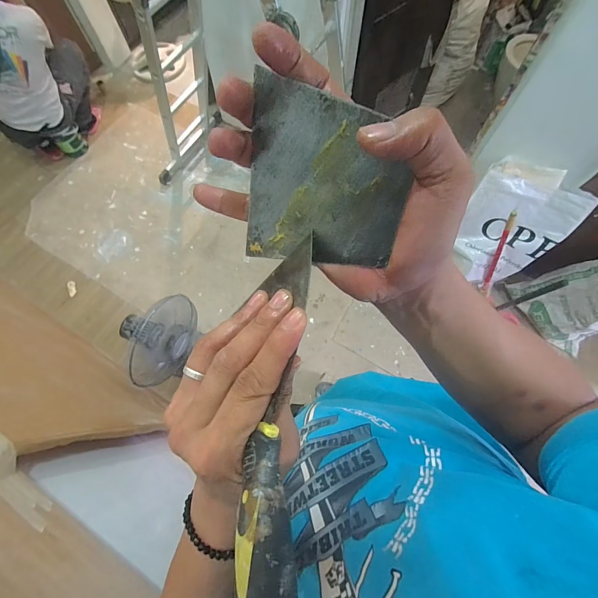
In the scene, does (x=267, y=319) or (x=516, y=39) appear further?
(x=516, y=39)

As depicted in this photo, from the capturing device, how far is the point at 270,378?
0.180m

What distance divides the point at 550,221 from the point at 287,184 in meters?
1.604

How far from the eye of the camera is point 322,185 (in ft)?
0.633

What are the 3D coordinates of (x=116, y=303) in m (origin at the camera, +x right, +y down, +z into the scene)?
(-1.069, 0.024, 1.899)

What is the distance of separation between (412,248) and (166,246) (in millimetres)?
2025

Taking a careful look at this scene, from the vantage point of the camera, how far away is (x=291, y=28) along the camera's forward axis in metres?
0.993

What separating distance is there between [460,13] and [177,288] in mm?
2177

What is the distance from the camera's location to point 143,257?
6.563 feet

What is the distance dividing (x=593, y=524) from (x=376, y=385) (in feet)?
1.094

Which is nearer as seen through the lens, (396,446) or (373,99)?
(396,446)

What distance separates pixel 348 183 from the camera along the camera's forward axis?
0.187 metres

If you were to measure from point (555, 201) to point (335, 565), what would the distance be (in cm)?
158.4

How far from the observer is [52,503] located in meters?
0.509

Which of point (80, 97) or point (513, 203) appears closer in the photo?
point (513, 203)

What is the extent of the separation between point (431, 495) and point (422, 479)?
0.77 inches

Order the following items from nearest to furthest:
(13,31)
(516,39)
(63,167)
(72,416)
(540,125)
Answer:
(72,416)
(540,125)
(13,31)
(516,39)
(63,167)

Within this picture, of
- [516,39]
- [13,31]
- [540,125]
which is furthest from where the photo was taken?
[516,39]

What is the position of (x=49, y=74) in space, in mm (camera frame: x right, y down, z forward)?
(-1405, -1265, 1823)

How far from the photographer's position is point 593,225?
1399 mm

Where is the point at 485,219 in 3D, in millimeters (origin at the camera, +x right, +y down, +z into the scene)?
(856, -364, 1486)

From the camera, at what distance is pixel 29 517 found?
45.8 cm

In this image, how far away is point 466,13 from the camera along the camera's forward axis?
176.9 centimetres
